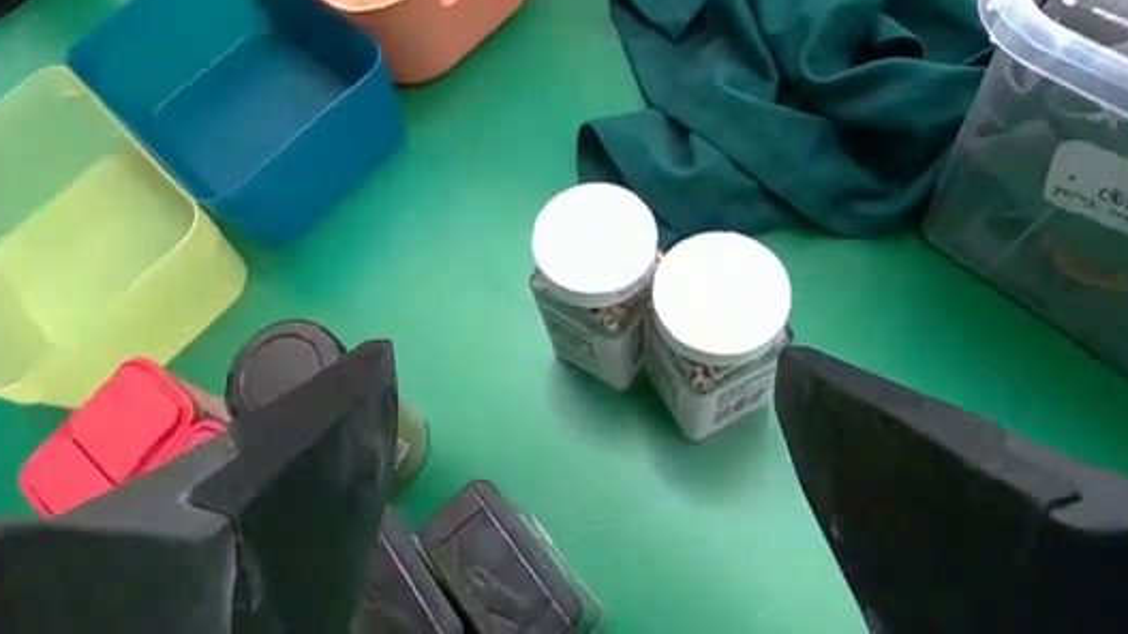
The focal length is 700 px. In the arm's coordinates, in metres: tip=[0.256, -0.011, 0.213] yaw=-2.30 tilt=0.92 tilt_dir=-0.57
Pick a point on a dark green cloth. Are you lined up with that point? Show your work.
Dark green cloth: pixel (805, 46)
Going straight down, the gripper lands at: (650, 558)
Gap right in the image ≈ 0.096 m
Gap up in the image ≈ 0.216 m
Image right, in the arm's axes = (cos(yaw), sin(yaw)) = (cos(-2.30), sin(-2.30)) = (-0.666, -0.746)
Image up, in the arm's axes = (-sin(yaw), cos(yaw)) = (0.746, -0.666)
Move = gap right · image right + gap up · image up = 0.096 · (-0.666, -0.746) + 0.216 · (0.746, -0.666) = (0.097, -0.215) m
Target = tip + move = (0.256, -0.011) + (0.097, -0.215) = (0.353, -0.226) m
Length of the move = √(0.097² + (-0.215)²) = 0.236 m
Lined up (within 0.02 m)? 0.236 ≥ 0.02, so no
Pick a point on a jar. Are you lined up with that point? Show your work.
Jar: pixel (596, 223)
Going straight down, the gripper lands at: (650, 558)
Gap right in the image ≈ -0.006 m
Gap up in the image ≈ 0.099 m
Image right, in the arm's axes = (cos(yaw), sin(yaw)) = (cos(-2.30), sin(-2.30)) = (-0.666, -0.746)
Image up, in the arm's axes = (-sin(yaw), cos(yaw)) = (0.746, -0.666)
Move = gap right · image right + gap up · image up = -0.006 · (-0.666, -0.746) + 0.099 · (0.746, -0.666) = (0.078, -0.061) m
Target = tip + move = (0.256, -0.011) + (0.078, -0.061) = (0.334, -0.072) m
Length of the move = √(0.078² + (-0.061)²) = 0.099 m
Lined up (within 0.02 m)? 0.099 ≥ 0.02, so no
